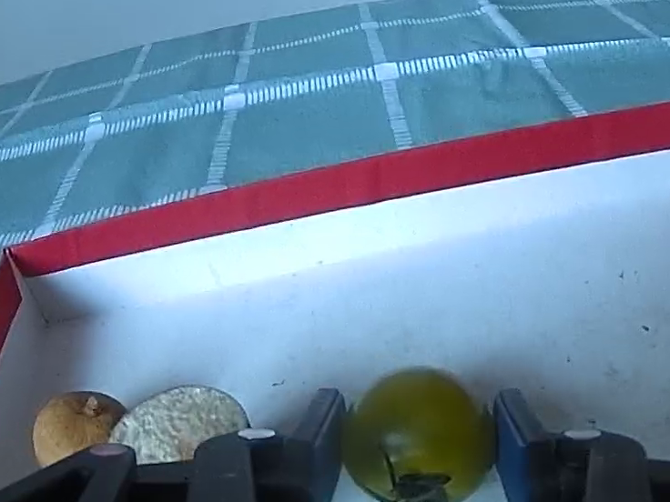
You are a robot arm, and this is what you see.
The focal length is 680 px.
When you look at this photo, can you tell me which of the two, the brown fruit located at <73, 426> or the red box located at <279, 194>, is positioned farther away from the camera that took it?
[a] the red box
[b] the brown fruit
a
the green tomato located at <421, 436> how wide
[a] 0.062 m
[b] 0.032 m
b
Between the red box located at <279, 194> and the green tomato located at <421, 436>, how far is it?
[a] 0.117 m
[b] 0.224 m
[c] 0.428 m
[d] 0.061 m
a
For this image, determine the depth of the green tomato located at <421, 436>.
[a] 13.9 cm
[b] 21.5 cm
a
